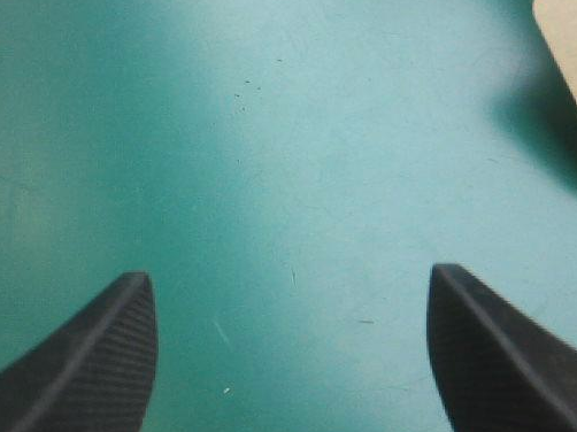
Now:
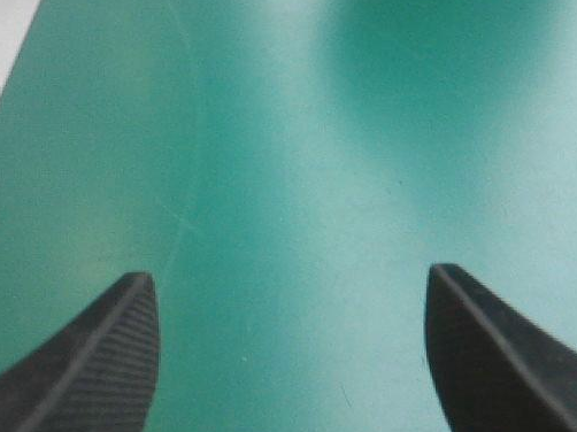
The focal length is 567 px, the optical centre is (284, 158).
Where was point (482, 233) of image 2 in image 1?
[348, 119]
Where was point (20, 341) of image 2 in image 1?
out of view
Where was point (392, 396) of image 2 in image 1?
[274, 313]
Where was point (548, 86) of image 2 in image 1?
out of view
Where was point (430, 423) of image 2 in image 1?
[314, 329]
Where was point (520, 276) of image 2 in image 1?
[389, 157]
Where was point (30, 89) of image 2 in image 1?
out of view
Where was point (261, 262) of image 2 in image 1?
[120, 205]
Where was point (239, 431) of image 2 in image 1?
hidden
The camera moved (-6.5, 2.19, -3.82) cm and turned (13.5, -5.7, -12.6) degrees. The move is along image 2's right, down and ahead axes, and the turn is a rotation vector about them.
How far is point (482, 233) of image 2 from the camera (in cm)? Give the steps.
In image 1: (348, 119)
Lens distortion: small
Without the rotation = (348, 119) rotated by (-13.5, 5.7, 12.6) degrees = (399, 275)
Parallax in x = 399 - 482 = -83 px
Pixels from centre = 399 - 284 = 115 px
Depth = (focal length * move right - pixels from centre * move ahead) / parallax = (567 * (-6.5) - 115 * (-3.82)) / (-83) = (-3685.5 - (-439.3)) / (-83) = -3246.2 / (-83) = 39.1 cm
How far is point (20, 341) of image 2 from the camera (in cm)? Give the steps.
In image 1: out of view, so can't triangulate
Depth by eye ~ 36.1 cm
